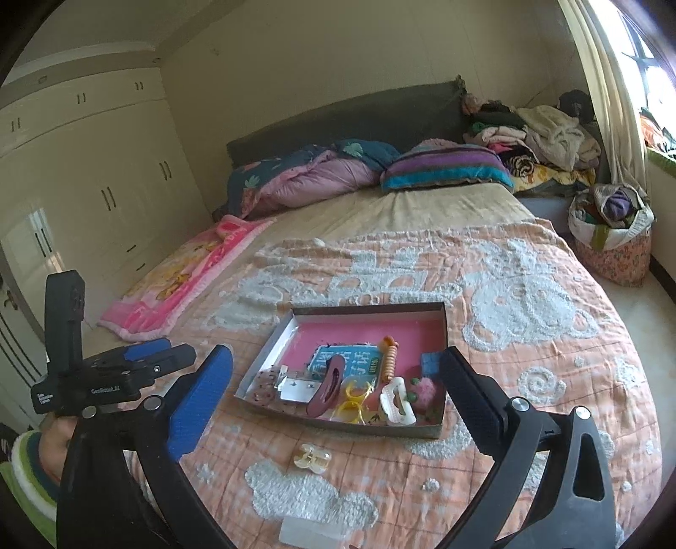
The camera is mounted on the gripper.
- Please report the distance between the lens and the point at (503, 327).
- 359 mm.
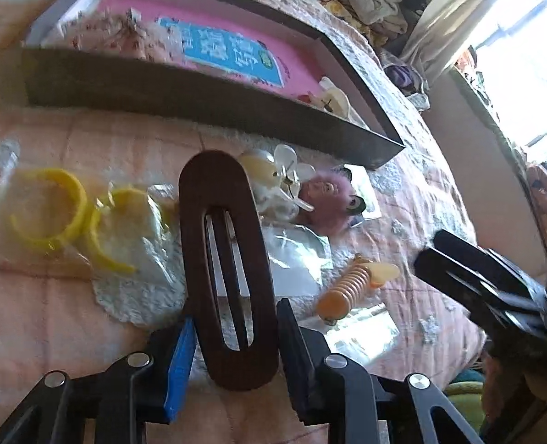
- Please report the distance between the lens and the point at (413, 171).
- 342 mm.
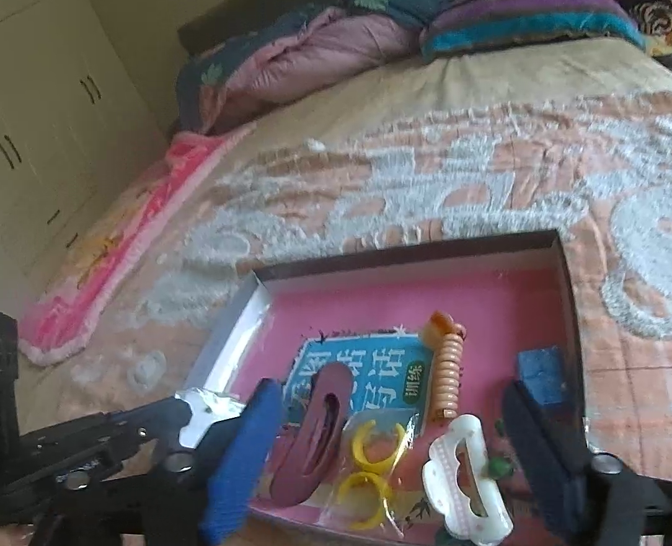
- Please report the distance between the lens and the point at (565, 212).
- 311 mm.
